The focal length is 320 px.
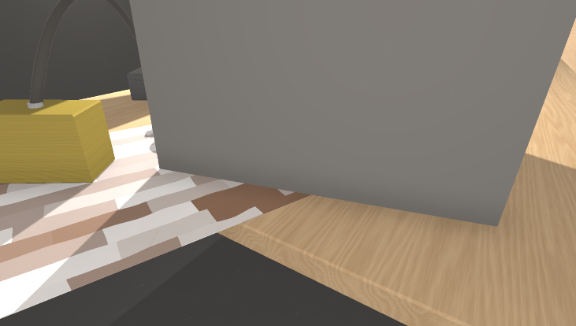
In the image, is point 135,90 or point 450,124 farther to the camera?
point 135,90

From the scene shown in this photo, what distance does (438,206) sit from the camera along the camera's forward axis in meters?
0.332

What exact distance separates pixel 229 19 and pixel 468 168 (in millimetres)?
274

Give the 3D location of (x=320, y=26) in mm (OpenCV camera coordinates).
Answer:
(29, -126, 289)

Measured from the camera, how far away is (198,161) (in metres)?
0.397

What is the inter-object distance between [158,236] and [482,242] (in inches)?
12.10

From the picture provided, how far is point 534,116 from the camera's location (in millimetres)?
271

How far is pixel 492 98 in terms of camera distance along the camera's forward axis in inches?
10.79

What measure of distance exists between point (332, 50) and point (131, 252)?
0.257 meters

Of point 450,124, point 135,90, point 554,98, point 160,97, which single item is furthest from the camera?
point 554,98

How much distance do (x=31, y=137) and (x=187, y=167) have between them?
170 millimetres

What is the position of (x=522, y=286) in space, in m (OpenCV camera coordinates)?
(0.189, 0.099, 0.256)

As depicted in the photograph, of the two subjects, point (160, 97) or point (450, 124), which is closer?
point (450, 124)

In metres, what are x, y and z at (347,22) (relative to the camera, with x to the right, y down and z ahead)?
(0.053, -0.126, 0.281)

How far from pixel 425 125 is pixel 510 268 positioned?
0.143m

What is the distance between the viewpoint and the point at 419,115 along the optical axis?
0.298 metres

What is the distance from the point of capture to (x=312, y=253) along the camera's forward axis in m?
0.285

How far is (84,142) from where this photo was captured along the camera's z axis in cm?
36.8

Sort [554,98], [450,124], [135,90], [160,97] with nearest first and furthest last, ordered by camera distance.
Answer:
[450,124], [160,97], [135,90], [554,98]

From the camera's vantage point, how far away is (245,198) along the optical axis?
0.362 metres

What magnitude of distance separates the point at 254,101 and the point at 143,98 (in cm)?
46.8

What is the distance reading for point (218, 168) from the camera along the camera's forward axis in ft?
1.291
